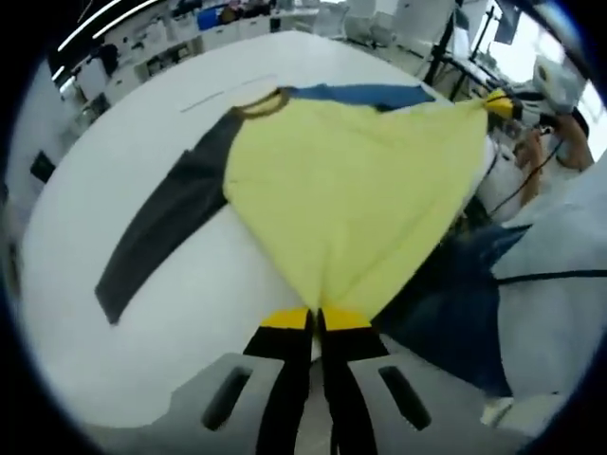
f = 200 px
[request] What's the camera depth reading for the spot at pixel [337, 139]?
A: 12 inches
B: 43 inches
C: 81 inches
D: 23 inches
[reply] A
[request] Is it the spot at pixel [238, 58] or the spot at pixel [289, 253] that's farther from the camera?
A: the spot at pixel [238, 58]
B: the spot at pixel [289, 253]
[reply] A
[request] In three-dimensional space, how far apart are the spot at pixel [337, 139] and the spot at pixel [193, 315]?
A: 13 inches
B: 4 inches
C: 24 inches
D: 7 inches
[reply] A
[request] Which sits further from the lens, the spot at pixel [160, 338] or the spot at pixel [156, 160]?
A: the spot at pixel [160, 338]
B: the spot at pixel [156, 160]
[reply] B
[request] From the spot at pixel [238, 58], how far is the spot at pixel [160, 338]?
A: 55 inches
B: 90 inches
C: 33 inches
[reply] C
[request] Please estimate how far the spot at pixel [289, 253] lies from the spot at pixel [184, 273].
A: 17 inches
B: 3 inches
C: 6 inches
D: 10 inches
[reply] C
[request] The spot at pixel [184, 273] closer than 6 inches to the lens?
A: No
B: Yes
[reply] A
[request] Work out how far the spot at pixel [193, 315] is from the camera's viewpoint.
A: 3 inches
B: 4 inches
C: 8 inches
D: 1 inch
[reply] C
